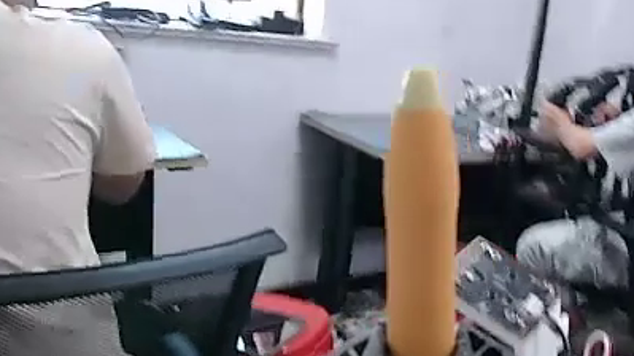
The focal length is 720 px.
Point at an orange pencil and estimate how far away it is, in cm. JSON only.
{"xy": [421, 164], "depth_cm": 12.0}
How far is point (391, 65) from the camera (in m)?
2.646
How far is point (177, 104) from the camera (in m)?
2.215
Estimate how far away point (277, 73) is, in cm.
238.9
